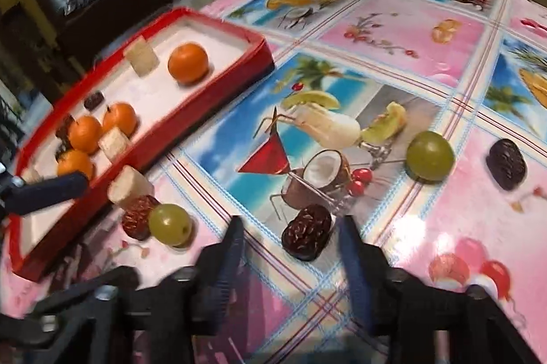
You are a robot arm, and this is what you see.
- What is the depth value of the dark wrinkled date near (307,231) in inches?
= 4.6
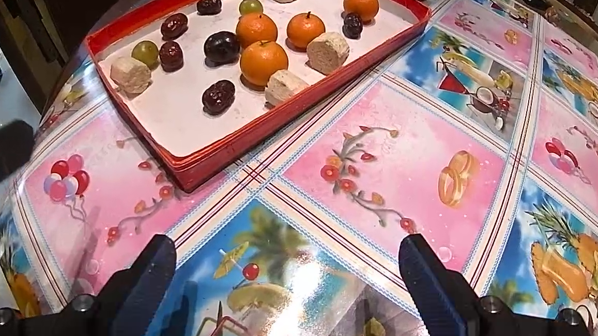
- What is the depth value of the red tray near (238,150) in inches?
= 7.6
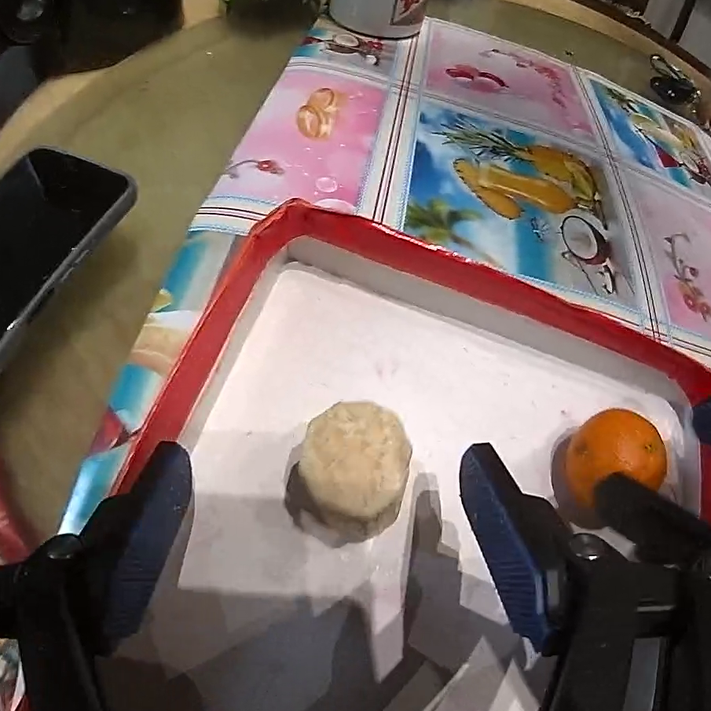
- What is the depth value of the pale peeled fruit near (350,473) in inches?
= 4.4
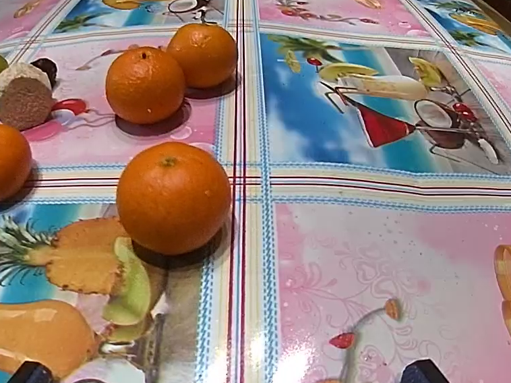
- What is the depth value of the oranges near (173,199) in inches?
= 4.7
